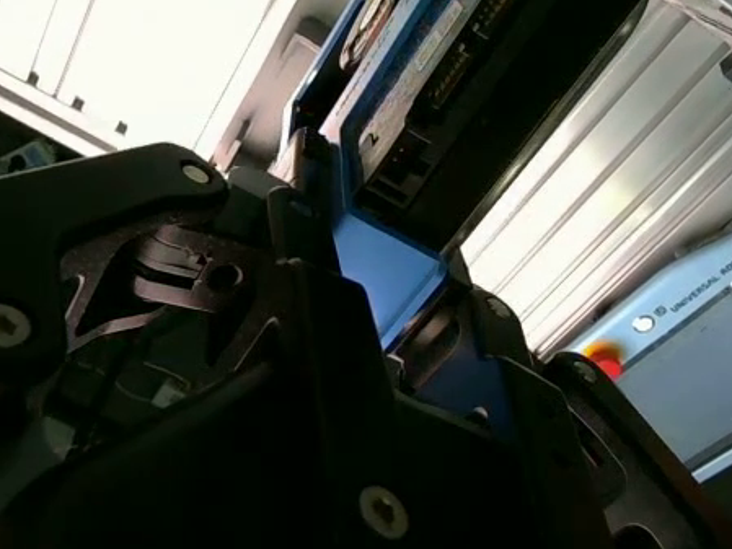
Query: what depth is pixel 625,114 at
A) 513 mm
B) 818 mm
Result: A
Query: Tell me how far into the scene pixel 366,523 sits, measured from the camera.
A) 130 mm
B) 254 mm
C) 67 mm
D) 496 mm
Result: C
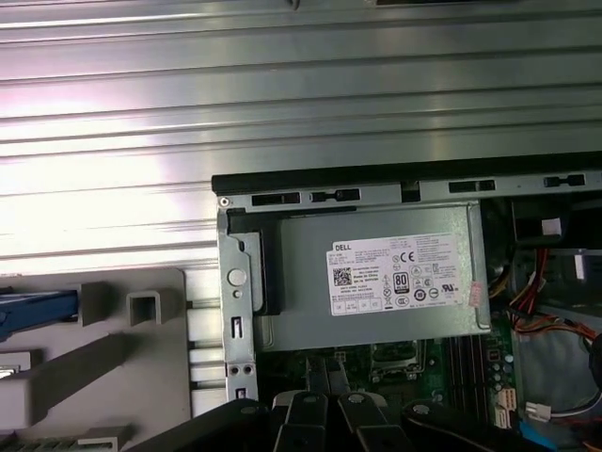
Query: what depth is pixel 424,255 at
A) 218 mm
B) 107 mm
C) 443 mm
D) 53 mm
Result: A
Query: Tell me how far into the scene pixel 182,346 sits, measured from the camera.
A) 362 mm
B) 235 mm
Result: A
